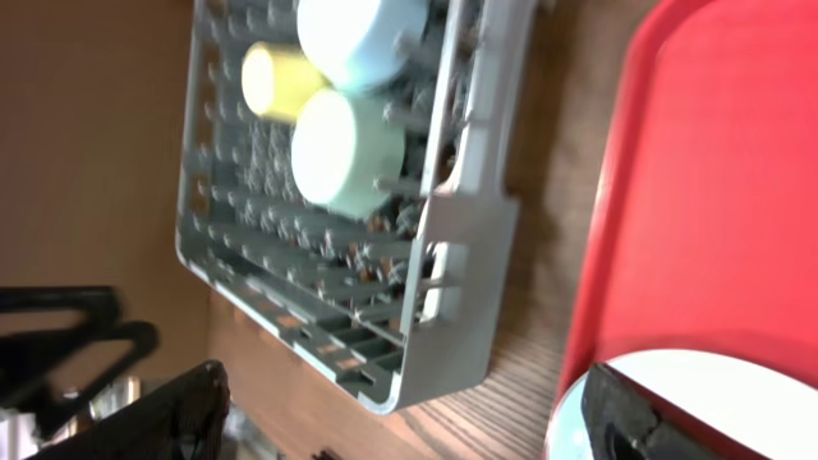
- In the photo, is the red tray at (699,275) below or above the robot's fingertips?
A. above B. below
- A. above
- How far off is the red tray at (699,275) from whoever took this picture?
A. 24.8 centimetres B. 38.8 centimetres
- A. 24.8 centimetres
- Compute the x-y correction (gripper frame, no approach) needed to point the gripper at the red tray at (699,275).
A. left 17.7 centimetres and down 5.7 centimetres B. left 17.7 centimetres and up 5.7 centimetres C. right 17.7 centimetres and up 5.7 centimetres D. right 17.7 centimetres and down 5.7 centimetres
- D. right 17.7 centimetres and down 5.7 centimetres
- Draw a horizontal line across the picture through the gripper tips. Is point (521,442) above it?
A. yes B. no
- B. no
